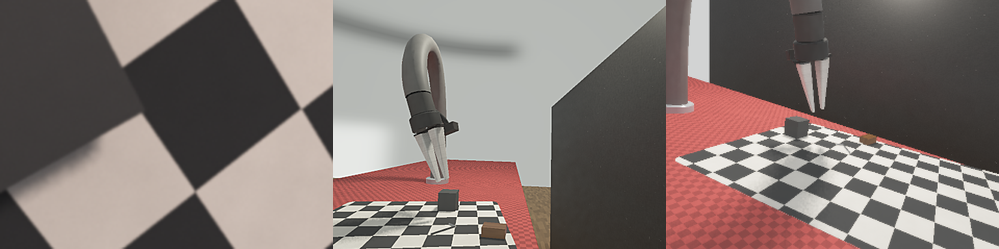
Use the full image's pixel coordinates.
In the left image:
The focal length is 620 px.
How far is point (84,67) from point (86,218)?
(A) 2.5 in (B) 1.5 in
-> A
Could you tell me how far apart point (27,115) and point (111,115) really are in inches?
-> 0.8 in
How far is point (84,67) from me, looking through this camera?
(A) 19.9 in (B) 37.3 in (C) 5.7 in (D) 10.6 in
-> C
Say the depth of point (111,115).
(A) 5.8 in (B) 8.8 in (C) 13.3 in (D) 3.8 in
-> A
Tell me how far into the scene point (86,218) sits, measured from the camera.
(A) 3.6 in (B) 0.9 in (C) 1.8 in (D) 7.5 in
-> D
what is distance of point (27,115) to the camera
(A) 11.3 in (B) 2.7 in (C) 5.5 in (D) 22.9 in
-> C
